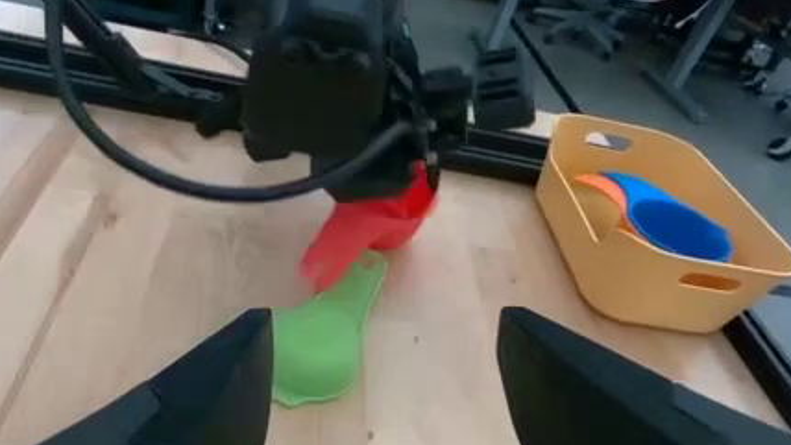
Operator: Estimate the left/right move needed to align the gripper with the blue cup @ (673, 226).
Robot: From here, 264 millimeters right.
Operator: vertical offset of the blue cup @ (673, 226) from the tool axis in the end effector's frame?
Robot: The up/down offset of the blue cup @ (673, 226) from the tool axis, in the end effector's frame, is 107 millimeters down.
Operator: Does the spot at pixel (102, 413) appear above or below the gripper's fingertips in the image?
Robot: The spot at pixel (102, 413) appears below the gripper's fingertips in the image.
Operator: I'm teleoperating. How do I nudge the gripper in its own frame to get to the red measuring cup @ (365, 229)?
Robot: Go 14 millimeters right, 79 millimeters down and 264 millimeters forward.
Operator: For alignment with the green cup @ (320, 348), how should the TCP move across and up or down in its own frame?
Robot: Aligning the claw with the green cup @ (320, 348) in the tool frame takes 14 millimeters left and 123 millimeters down.
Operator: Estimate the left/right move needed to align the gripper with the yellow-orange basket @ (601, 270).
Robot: From here, 191 millimeters right.
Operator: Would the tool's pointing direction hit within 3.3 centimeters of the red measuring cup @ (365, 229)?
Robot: No
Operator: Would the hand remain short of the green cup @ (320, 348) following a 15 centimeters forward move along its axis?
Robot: Yes
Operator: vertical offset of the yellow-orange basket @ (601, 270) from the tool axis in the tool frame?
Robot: Move 126 millimeters down.
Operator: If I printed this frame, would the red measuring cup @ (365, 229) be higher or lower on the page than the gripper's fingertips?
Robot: In the frame, the red measuring cup @ (365, 229) appears higher than the gripper's fingertips.
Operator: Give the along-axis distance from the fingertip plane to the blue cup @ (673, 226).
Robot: Estimated 346 millimeters.
